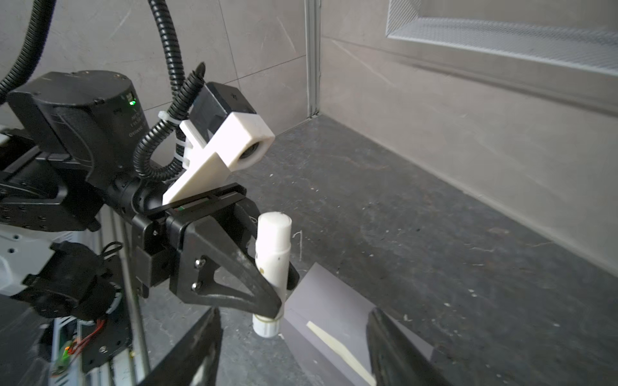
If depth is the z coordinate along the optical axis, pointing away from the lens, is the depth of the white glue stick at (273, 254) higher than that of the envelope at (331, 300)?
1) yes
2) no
2
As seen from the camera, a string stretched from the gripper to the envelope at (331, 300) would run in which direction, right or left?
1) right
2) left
1
